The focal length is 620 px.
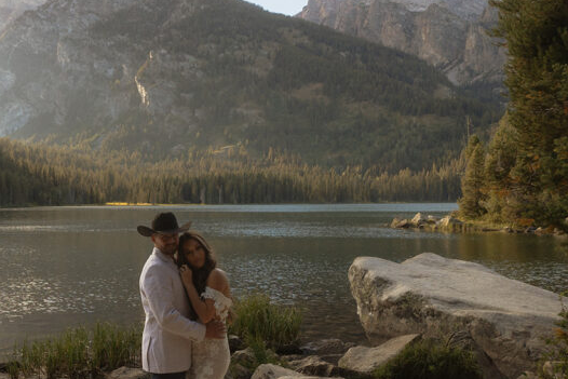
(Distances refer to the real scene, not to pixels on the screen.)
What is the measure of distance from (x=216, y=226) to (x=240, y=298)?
186ft

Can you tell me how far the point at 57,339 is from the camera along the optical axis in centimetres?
1425

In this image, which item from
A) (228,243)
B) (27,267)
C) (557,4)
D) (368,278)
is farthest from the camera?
(228,243)

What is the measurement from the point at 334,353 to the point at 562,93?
9.83 meters

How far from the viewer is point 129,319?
20.2m

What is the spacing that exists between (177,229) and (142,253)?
36586 millimetres

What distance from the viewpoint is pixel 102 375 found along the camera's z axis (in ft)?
43.5

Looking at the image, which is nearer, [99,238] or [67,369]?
[67,369]

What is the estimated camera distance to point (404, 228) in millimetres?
77737

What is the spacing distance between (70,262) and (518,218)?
32.7 meters

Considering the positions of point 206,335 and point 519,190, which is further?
point 519,190

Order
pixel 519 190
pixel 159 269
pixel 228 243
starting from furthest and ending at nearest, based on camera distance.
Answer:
pixel 228 243 > pixel 519 190 > pixel 159 269

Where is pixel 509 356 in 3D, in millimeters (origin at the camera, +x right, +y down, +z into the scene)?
(4180, 3216, 12444)

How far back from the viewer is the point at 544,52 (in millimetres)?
14308

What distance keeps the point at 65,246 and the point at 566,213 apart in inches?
1737

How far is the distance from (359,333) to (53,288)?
14163 millimetres

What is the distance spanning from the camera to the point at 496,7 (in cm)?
1537

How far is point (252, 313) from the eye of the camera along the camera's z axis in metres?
17.8

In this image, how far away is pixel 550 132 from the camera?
12.8m

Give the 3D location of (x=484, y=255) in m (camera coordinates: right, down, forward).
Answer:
(13.06, 4.54, 43.98)

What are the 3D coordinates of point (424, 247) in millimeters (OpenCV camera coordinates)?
(10568, 4640, 50123)

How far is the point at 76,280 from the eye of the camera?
28.7 m
